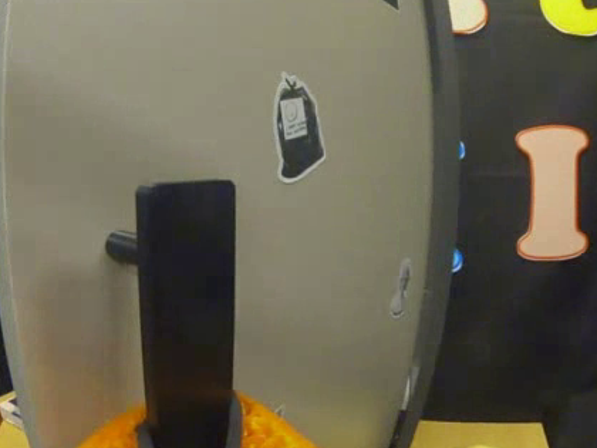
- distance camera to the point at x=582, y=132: 678 mm
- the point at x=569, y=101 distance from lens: 681 mm
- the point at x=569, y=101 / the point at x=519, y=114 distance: 110 mm
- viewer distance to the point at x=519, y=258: 712 mm
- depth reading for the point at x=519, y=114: 703 mm
